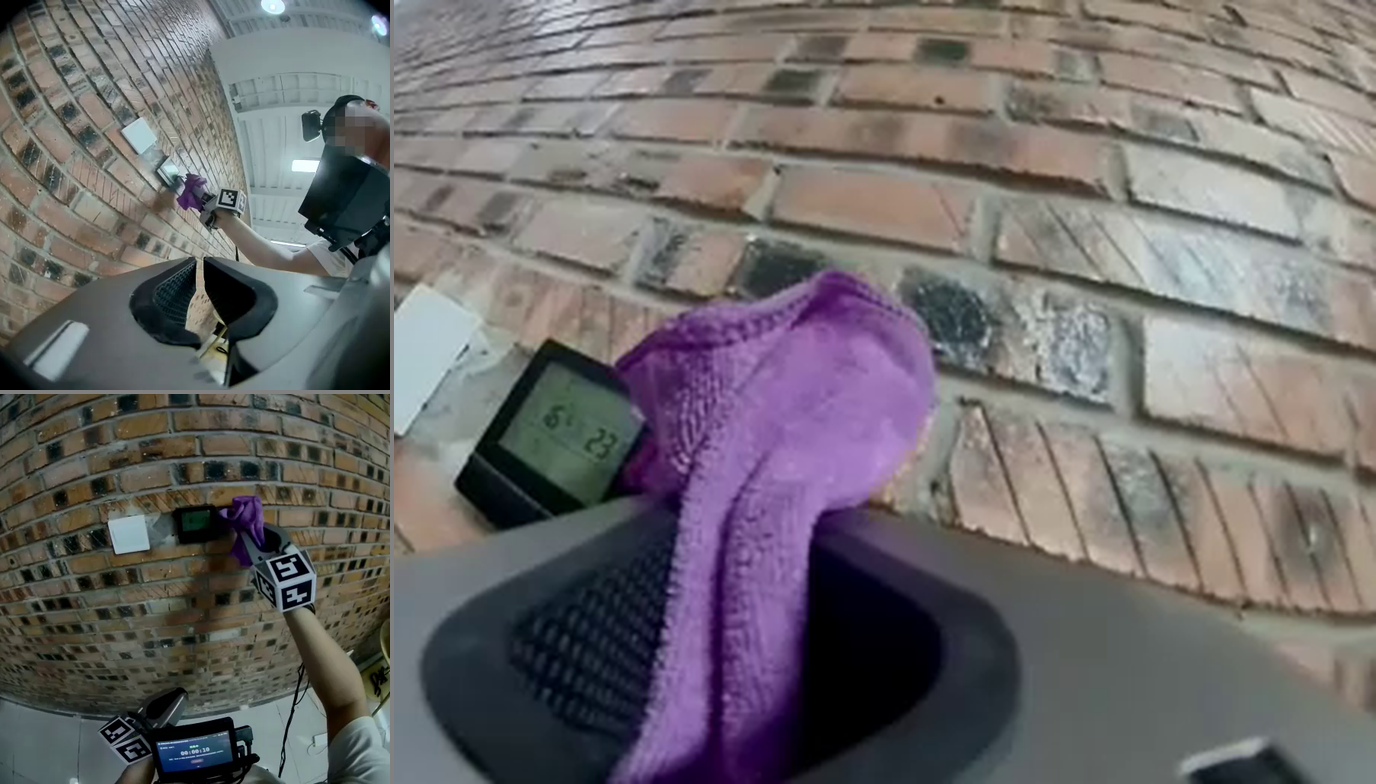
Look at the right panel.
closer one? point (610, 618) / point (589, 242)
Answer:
Point (610, 618)
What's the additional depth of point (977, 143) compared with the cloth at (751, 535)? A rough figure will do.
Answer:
160mm
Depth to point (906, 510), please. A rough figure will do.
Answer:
172mm
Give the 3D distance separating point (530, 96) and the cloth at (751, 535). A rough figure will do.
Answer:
527mm
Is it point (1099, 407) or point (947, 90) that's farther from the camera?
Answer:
Point (947, 90)
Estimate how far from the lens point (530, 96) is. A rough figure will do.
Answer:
307mm
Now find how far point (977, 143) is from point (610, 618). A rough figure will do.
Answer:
277mm
